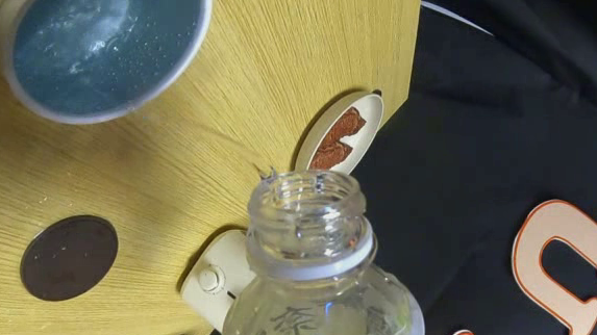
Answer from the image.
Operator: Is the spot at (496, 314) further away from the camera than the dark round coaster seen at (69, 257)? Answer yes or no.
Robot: yes
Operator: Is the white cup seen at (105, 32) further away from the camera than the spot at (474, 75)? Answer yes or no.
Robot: no
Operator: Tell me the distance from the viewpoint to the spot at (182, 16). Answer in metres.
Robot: approximately 0.128 metres
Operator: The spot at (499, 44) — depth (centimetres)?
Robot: approximately 85.6 centimetres
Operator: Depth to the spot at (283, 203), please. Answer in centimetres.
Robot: approximately 7.9 centimetres
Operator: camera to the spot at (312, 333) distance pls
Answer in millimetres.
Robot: approximately 75 millimetres
